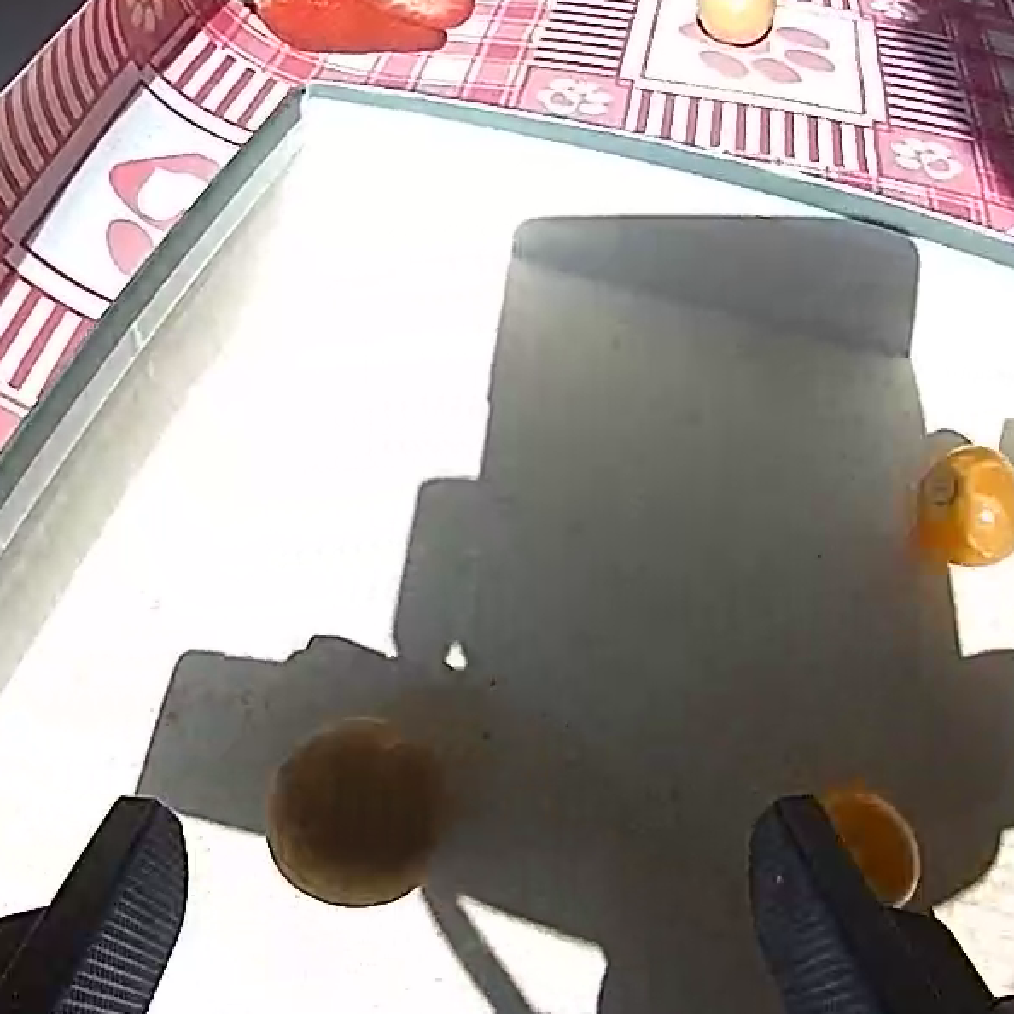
In the real world, how wide is the brown round fruit at <359, 813>? Tell me briefly.
For the brown round fruit at <359, 813>, the width is 25mm.

What depth does the camera see the pale round fruit at <734, 2> at? Use a full sentence.
The photo places the pale round fruit at <734, 2> at a depth of 270mm.

which is nearer, the shallow white tray or the brown round fruit at <359, 813>
Use a full sentence.
Comparing the shallow white tray with the brown round fruit at <359, 813>, the nearer to the camera is the brown round fruit.

